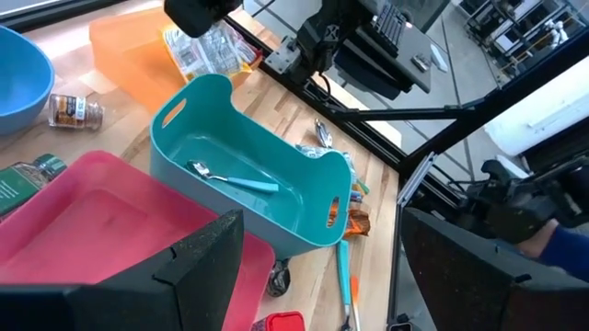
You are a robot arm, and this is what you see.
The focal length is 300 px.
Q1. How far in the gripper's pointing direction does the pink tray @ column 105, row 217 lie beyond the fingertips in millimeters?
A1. around 224 mm

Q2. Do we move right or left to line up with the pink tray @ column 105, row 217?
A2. left

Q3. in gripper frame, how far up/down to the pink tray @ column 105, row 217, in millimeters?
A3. down by 126 mm

